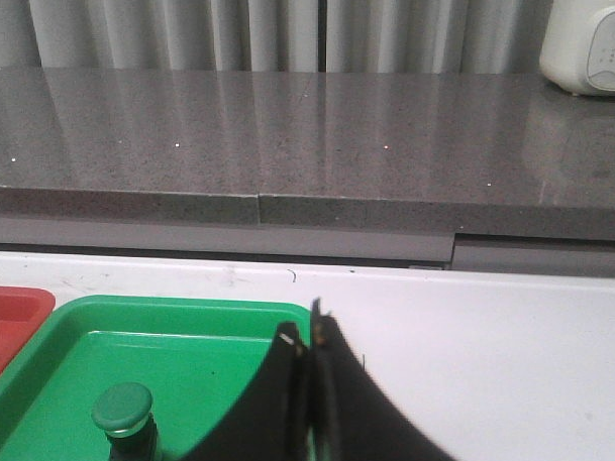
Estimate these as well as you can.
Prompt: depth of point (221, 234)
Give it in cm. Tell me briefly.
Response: Along the camera's viewing axis, point (221, 234) is 60.5cm out.

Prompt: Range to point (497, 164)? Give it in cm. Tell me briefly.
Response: The estimated depth of point (497, 164) from the camera is 62.7cm.

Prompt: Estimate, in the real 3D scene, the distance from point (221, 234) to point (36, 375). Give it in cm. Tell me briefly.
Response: Taking depth into account, point (221, 234) and point (36, 375) are 24.8cm apart.

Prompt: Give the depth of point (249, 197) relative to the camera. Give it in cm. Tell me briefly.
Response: The distance from the camera to point (249, 197) is 56.1cm.

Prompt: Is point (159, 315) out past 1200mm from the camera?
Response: Nope.

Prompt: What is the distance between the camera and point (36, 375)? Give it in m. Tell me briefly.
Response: Relative to the camera, point (36, 375) sits at a depth of 0.431m.

